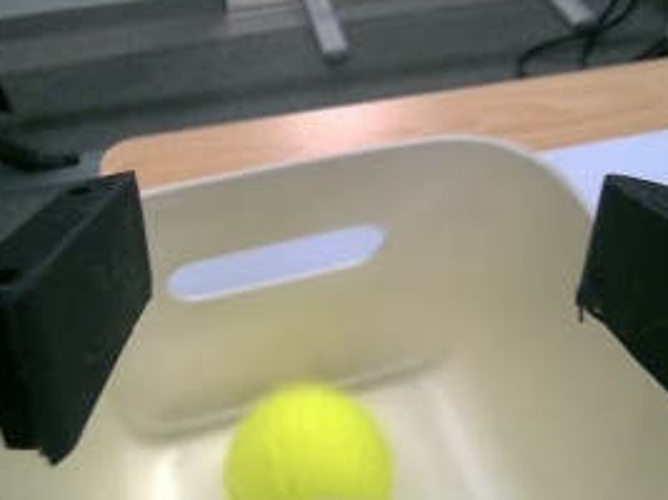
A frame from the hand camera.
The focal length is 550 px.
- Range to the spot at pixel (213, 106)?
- approx. 1.424 meters
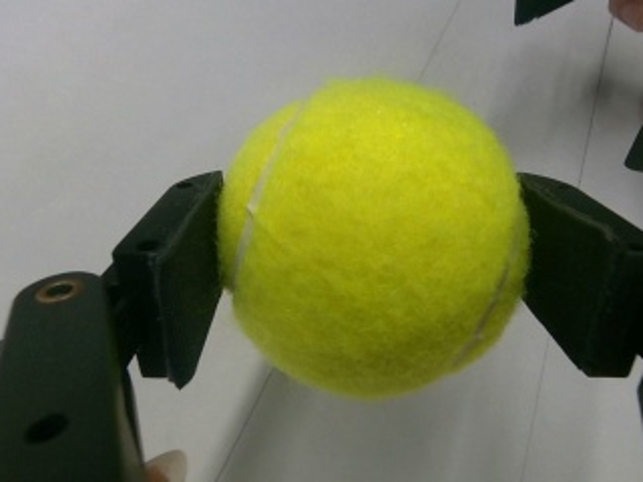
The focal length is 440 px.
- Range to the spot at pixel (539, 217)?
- approx. 0.094 meters
